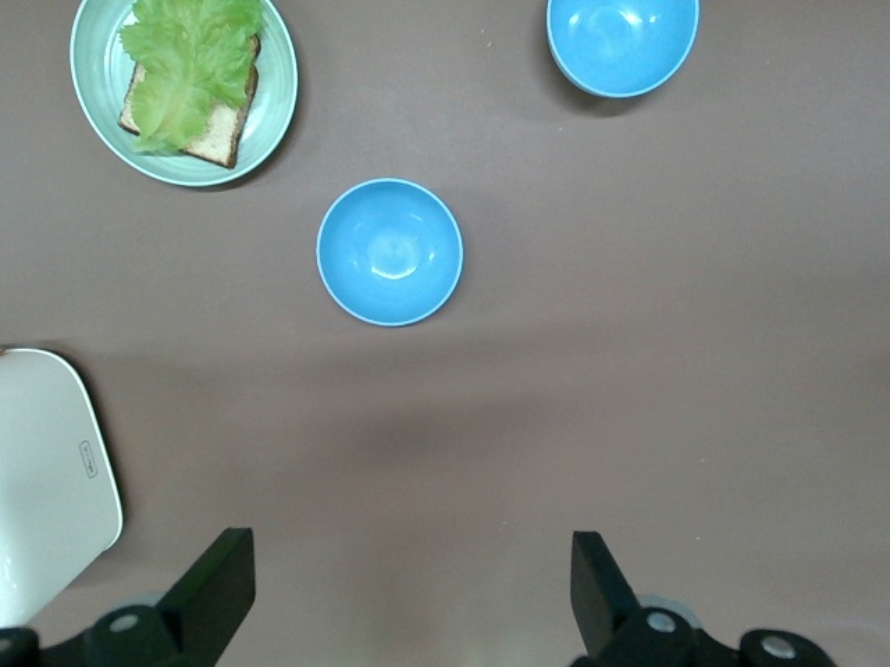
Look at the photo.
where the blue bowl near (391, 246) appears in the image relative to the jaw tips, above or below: above
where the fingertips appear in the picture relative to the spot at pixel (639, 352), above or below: below
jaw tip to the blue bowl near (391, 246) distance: 40.5 centimeters
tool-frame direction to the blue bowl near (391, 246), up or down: up
